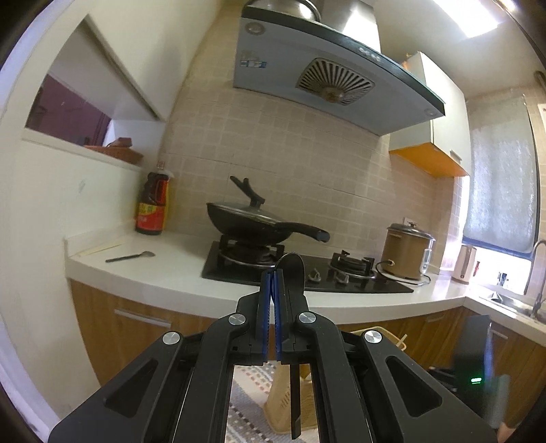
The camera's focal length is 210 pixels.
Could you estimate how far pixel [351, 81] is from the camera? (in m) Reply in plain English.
Measured from the camera, pixel [351, 81] is 0.68 m away.
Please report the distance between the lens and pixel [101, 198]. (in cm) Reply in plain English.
Seen from the camera, pixel [101, 198] lies at a depth of 45 cm.
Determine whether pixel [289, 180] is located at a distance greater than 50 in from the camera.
No
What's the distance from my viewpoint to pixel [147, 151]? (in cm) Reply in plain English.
Pixel [147, 151] is at a depth of 80 cm.
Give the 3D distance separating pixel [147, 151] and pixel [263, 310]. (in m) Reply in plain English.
Straight-line distance, pixel [147, 151] to pixel [263, 310]: 0.99 m.
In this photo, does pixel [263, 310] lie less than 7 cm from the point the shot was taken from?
No
